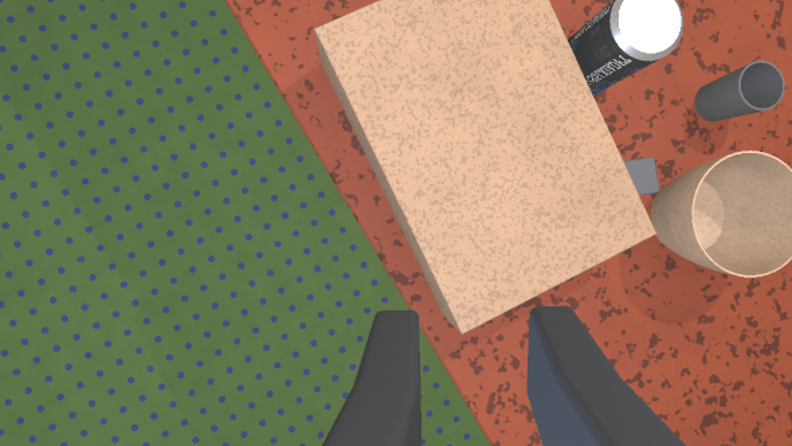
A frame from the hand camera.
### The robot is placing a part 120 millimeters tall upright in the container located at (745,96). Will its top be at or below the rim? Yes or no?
No.

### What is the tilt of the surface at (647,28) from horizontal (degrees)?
0

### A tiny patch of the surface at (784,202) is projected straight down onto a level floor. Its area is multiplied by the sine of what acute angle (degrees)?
5

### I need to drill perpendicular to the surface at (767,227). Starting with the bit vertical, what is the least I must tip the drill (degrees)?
82

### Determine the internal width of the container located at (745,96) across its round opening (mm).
37

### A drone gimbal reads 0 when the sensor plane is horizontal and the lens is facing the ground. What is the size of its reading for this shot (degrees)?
4

